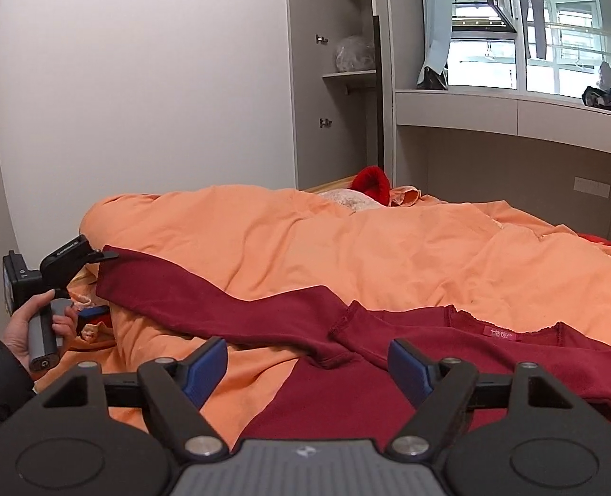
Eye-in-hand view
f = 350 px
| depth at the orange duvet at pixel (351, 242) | 748 mm |
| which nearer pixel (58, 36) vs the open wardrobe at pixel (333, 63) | pixel (58, 36) |
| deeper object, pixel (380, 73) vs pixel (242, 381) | pixel (380, 73) |
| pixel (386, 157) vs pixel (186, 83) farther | pixel (386, 157) |
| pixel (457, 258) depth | 624 mm |
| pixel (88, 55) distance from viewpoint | 1070 mm |
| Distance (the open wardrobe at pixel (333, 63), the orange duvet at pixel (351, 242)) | 1904 mm |
